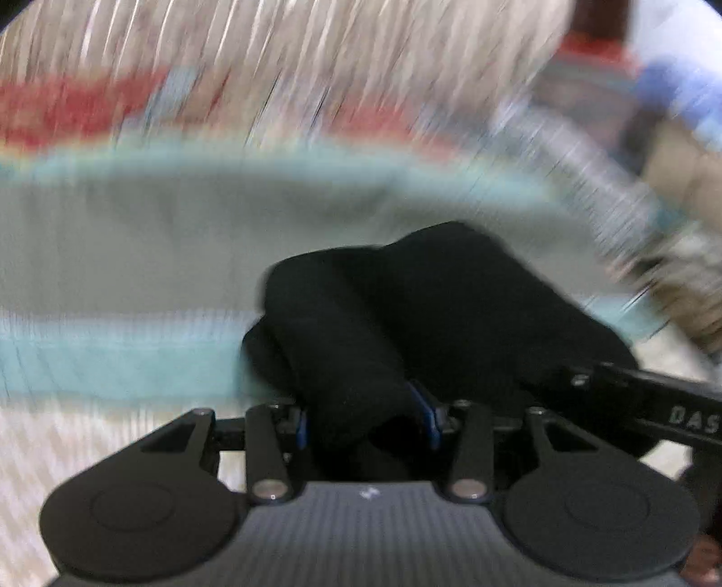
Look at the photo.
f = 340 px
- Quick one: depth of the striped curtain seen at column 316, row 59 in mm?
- 836 millimetres
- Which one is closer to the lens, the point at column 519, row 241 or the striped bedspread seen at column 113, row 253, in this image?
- the striped bedspread seen at column 113, row 253
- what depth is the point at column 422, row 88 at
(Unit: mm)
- 992 millimetres
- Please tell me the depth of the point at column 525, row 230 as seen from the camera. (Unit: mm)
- 471 millimetres
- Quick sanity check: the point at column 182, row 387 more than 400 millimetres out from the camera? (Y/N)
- N
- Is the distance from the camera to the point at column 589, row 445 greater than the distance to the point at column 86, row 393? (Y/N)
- N
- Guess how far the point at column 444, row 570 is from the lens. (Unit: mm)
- 40 millimetres
